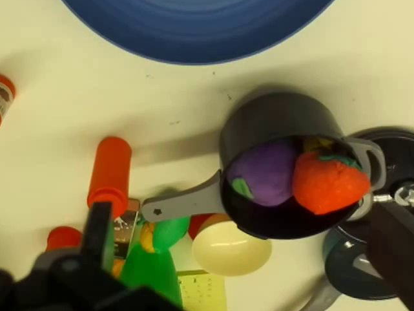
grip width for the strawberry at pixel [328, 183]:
5.3 cm
